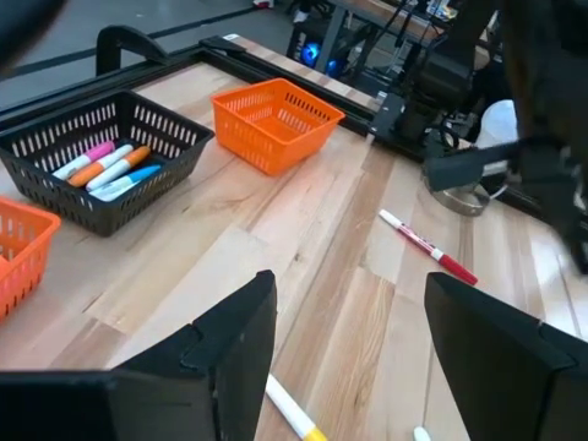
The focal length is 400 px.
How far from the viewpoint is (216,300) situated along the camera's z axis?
324 mm

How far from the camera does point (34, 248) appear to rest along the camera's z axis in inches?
9.83

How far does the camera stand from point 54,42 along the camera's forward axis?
2.38 metres

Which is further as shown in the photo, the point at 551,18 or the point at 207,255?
the point at 207,255

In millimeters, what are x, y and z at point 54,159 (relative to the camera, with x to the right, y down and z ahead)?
(-213, -54, 366)

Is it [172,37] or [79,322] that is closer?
[79,322]

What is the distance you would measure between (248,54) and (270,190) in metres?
0.36

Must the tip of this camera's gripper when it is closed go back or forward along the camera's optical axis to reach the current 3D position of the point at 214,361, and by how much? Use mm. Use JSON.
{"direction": "back", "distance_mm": 47}

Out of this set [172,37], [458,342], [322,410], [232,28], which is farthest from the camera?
[232,28]

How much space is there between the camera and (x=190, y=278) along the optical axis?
1.090 ft

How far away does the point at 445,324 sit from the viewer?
92mm

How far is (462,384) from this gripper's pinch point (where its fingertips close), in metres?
0.04

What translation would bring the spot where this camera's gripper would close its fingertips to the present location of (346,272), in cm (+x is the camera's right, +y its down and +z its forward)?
(3.5, 3.1, 28.2)

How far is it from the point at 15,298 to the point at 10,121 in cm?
21.5

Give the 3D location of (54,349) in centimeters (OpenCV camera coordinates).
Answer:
(-15.3, 8.3, 26.1)

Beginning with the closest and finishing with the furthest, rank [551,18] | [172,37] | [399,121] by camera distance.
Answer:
1. [551,18]
2. [399,121]
3. [172,37]

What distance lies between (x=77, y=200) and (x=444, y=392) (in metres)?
0.33

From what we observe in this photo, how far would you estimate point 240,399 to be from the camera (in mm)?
74

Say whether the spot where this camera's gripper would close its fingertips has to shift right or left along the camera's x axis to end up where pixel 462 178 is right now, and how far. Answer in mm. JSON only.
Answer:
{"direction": "right", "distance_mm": 84}

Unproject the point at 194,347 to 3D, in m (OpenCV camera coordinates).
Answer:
(-0.016, 0.021, 0.066)

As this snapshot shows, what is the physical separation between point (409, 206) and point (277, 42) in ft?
10.74

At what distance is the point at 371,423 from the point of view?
281 mm

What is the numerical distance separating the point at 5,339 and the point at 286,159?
12.05 inches

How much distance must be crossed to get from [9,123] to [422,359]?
441mm

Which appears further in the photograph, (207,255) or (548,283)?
(548,283)

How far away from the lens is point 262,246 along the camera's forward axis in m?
0.39

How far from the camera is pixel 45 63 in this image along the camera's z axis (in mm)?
2185
